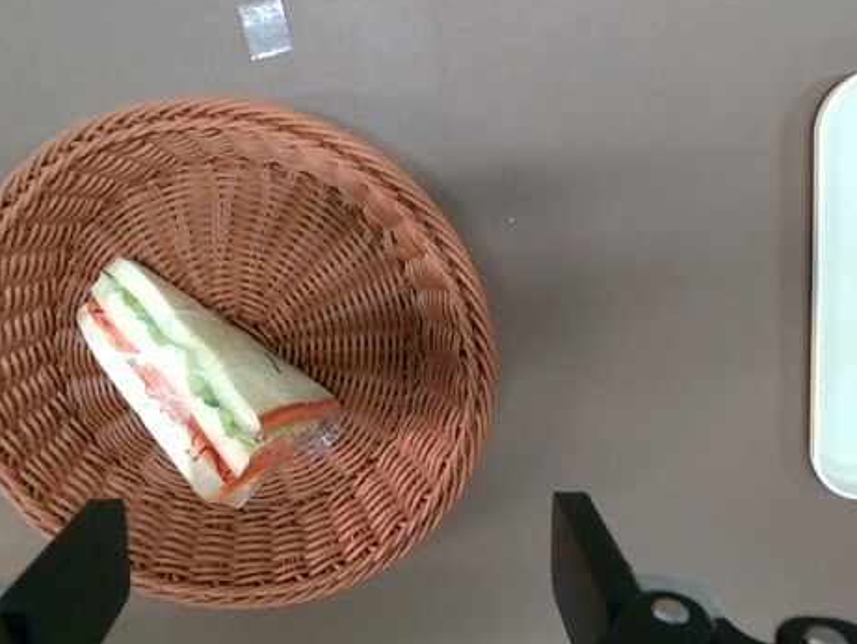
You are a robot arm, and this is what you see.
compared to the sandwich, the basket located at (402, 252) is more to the right in this shot.
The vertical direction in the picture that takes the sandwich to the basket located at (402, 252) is up.
